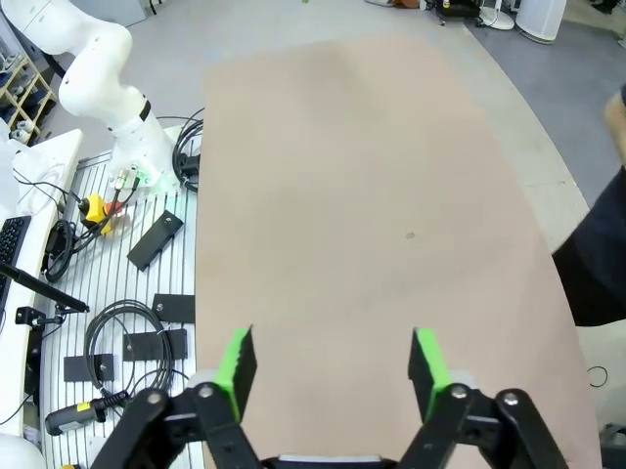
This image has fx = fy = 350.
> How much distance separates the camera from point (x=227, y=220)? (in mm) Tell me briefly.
Point (x=227, y=220) appears at a camera distance of 590 mm.
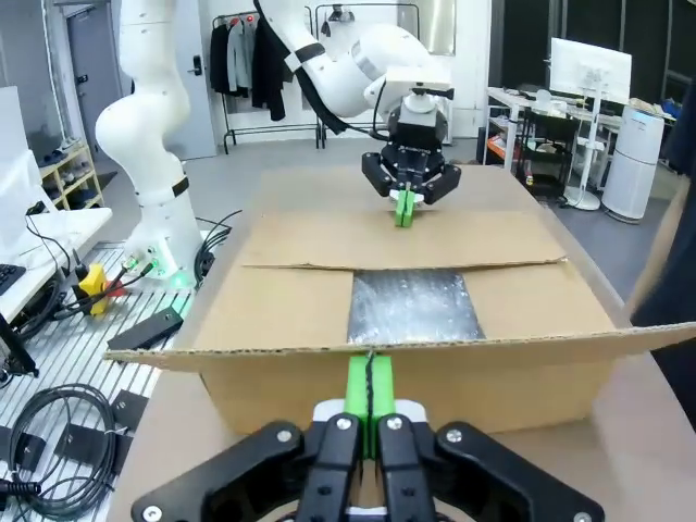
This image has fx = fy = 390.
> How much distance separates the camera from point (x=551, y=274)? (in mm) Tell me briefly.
Point (x=551, y=274) appears at a camera distance of 353 mm.
